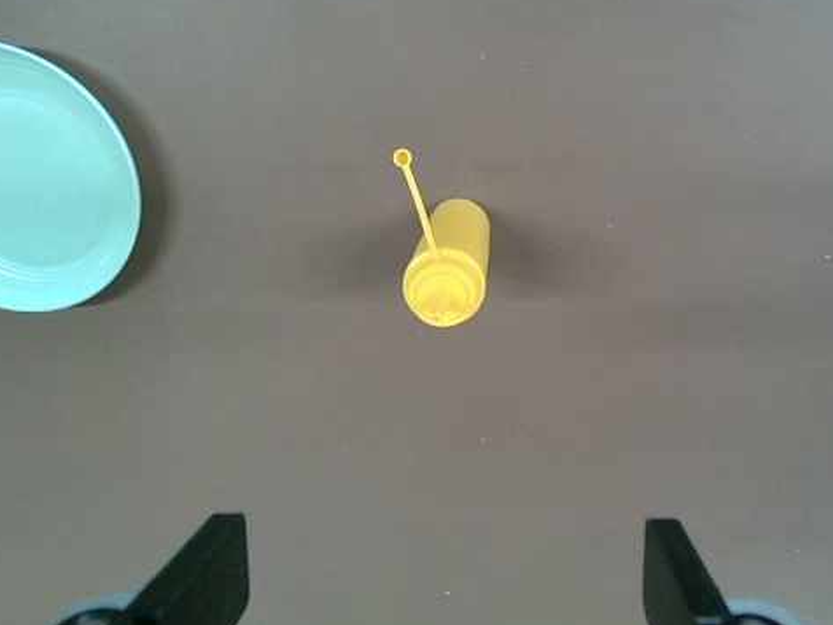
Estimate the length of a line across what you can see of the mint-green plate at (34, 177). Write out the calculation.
Actual size ≈ 19.2 cm
Opposite edges: (35, 56), (35, 310)
Size in the image = 310 - 56 = 254 px
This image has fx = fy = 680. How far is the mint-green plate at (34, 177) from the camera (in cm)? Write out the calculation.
Depth = focal length · actual size / size in the image = 680 · 19.2 / 254 = 51.4 cm
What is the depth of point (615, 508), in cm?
59.9
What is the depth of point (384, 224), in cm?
51.8
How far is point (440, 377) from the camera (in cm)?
56.0
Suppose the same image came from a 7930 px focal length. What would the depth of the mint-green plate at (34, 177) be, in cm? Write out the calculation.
Depth = focal length · actual size / size in the image = 7930 · 19.2 / 254 = 599.4 cm
